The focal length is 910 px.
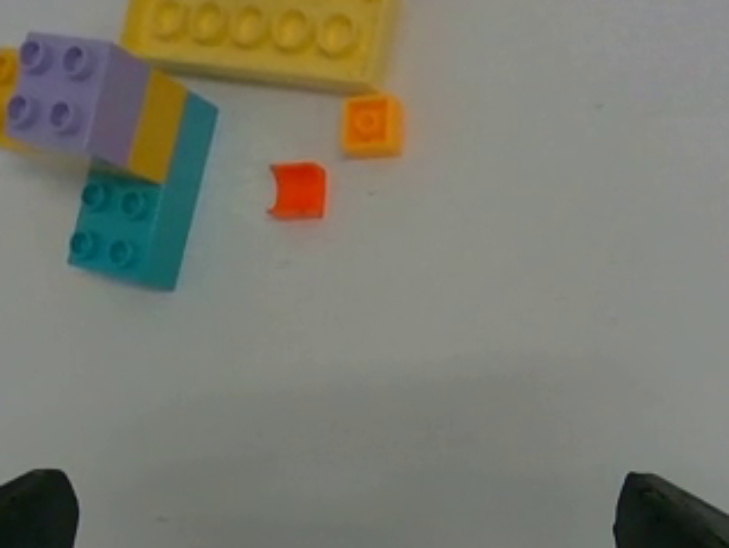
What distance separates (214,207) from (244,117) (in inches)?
1.23

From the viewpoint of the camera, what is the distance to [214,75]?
0.314 m

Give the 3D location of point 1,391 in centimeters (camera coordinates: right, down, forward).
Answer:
(-13.3, 4.3, 33.0)

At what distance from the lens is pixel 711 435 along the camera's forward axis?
0.235 metres

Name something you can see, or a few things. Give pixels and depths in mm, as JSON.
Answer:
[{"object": "long yellow plate", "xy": [258, 29], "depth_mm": 302}, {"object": "purple-yellow-teal block", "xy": [103, 110], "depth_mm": 263}]

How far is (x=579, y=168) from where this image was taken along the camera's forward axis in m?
0.262

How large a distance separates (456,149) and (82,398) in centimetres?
15.4

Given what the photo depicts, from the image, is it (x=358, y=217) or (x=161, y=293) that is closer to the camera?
(x=358, y=217)

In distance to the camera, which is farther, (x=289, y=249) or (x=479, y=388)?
(x=289, y=249)

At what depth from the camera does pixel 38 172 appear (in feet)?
1.115

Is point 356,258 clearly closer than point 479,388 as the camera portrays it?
No

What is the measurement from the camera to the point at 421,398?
0.879ft

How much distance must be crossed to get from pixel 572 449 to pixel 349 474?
68 mm

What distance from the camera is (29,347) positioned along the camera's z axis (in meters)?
0.329

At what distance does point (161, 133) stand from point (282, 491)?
0.383 feet

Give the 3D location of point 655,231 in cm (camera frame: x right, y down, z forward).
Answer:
(8.0, -1.1, 25.0)

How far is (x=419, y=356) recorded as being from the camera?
0.270m

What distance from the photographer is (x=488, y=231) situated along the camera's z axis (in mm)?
269
